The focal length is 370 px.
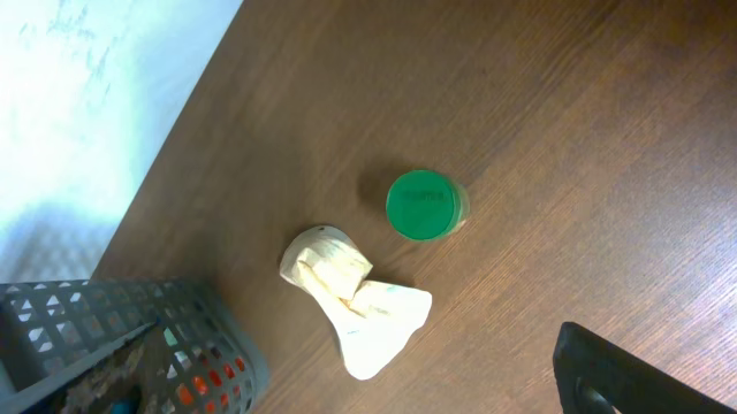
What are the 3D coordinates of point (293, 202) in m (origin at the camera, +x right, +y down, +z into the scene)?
(-0.097, -0.004, 0.502)

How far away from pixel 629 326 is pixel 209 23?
0.626 metres

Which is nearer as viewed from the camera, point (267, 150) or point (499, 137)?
point (499, 137)

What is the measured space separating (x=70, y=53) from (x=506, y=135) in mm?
499

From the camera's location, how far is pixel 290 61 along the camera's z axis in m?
0.506

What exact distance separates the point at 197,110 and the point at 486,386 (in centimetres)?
54.8

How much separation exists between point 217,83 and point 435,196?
15.79 inches

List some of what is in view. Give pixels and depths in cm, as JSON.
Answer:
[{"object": "bag", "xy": [350, 305], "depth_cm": 40.3}]

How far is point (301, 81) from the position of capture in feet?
1.638

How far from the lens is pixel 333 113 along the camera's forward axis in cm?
47.9

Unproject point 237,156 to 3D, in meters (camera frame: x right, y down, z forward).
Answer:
(-0.185, -0.071, 0.542)

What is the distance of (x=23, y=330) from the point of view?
0.336m

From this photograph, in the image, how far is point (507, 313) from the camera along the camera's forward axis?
15.48 inches

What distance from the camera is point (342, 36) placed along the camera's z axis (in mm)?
475

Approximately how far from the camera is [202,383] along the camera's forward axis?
1.365ft

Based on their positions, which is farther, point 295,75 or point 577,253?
point 295,75

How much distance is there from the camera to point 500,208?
0.396 metres

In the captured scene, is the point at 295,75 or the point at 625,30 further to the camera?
the point at 295,75
